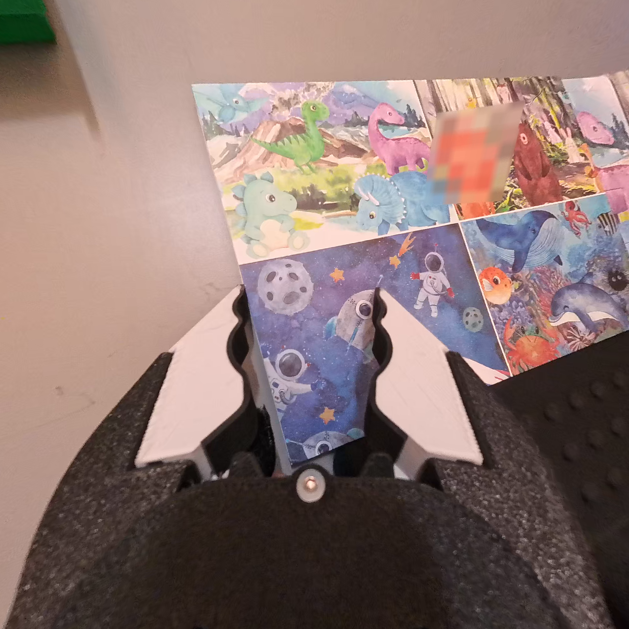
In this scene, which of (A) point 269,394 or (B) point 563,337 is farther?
(B) point 563,337

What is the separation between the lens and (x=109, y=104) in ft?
0.494

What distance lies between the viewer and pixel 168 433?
65 millimetres

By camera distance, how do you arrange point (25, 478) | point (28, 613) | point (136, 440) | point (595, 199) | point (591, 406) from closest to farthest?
point (28, 613)
point (136, 440)
point (25, 478)
point (591, 406)
point (595, 199)

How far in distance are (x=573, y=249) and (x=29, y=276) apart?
0.355 metres

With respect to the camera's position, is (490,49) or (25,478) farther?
(490,49)

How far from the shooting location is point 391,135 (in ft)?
0.614

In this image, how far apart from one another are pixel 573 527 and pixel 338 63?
0.264 meters

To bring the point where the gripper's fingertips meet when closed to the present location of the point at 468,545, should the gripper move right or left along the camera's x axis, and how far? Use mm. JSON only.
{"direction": "right", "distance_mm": 26}

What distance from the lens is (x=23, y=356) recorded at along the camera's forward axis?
12.6cm

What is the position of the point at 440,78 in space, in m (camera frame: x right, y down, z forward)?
(0.099, -0.187, 0.209)

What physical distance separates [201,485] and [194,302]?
112mm

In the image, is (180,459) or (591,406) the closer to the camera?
(180,459)

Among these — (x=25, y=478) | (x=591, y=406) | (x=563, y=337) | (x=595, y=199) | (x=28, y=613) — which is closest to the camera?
(x=28, y=613)

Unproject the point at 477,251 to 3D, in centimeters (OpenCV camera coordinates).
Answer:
(11.5, -4.5, 18.7)

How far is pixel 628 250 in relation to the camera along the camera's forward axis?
0.723ft

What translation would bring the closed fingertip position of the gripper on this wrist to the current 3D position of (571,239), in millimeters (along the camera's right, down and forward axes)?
(204, -45, 56)

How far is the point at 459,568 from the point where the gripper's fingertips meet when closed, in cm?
12.6

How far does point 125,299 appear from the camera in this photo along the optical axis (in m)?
0.139

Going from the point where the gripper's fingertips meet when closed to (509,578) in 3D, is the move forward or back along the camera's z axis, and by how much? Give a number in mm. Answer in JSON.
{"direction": "back", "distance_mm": 112}

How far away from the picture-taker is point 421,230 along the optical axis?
0.591ft

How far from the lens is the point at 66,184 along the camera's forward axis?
0.140 meters

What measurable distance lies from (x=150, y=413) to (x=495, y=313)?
204mm

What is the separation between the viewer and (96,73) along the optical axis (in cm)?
15.2

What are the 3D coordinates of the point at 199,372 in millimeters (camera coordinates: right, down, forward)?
(-36, 18, 82)

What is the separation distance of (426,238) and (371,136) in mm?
81

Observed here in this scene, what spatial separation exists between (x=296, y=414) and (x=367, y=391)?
0.141ft
